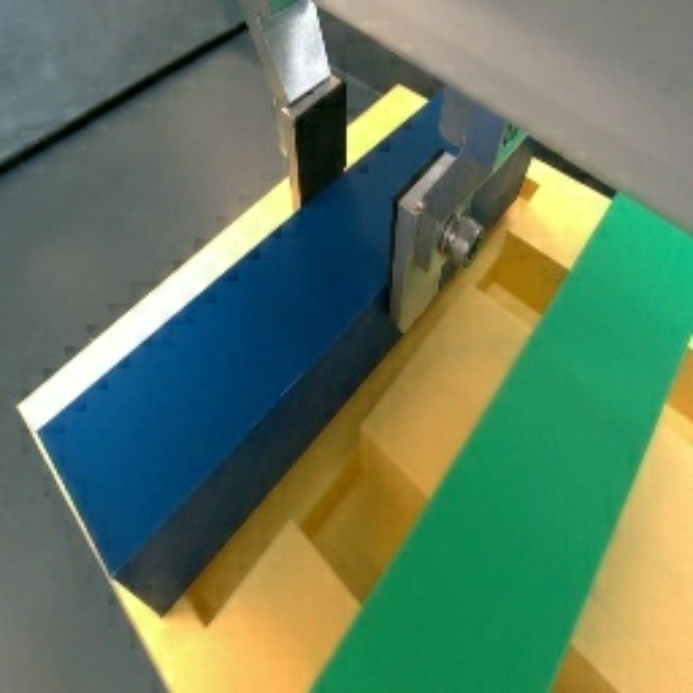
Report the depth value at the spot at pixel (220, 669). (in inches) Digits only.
4.5
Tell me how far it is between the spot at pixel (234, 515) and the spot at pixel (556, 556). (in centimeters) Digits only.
8.7
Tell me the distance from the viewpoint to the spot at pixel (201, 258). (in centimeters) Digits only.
18.7
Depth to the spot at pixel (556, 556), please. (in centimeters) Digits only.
9.8
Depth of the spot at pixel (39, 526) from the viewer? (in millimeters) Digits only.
188
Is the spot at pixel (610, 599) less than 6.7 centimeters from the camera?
nope
